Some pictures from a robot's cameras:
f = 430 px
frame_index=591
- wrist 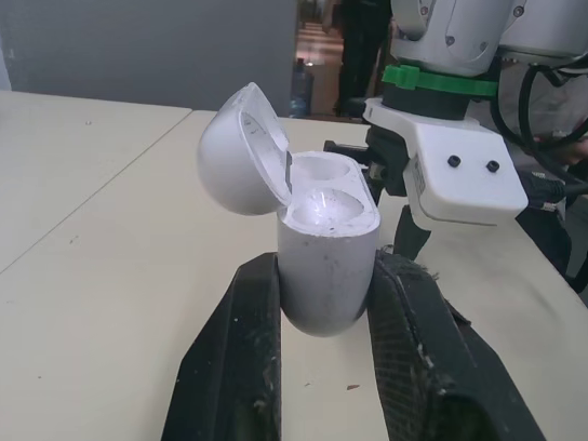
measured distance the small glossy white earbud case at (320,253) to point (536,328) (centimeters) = 24
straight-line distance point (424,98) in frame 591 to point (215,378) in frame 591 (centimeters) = 20
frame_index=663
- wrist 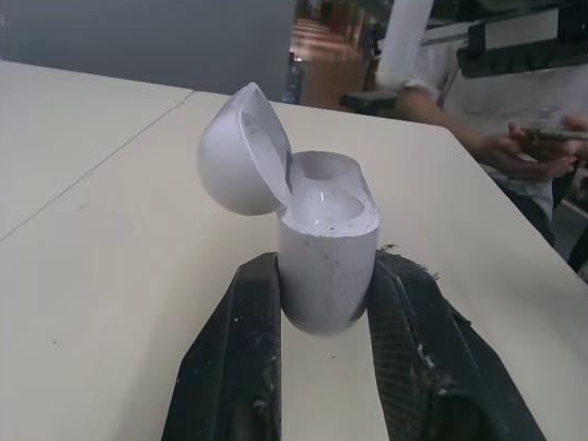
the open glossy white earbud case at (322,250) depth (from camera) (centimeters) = 8
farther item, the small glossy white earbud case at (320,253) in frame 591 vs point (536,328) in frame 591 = point (536,328) in frame 591
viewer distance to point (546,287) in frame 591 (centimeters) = 30
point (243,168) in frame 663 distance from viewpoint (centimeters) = 8
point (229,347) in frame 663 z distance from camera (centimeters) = 6
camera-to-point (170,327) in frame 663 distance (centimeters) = 22
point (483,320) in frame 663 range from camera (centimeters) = 26
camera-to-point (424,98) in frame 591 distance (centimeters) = 23
